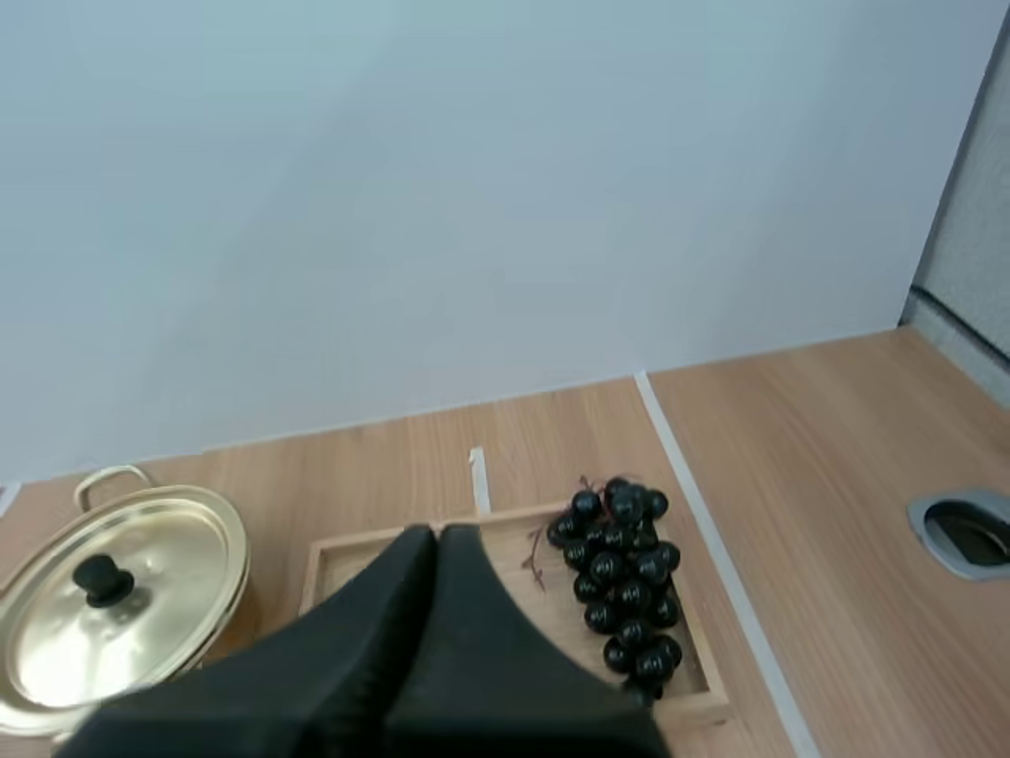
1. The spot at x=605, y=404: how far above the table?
0.0 cm
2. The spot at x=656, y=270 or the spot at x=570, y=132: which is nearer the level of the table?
the spot at x=656, y=270
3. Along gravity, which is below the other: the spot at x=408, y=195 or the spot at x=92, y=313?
the spot at x=92, y=313
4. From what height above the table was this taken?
39.3 cm
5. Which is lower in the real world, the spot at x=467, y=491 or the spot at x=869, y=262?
the spot at x=467, y=491
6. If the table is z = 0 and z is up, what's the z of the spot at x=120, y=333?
14.7 cm
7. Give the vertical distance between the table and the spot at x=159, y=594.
7.4 cm
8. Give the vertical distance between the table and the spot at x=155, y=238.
21.9 cm
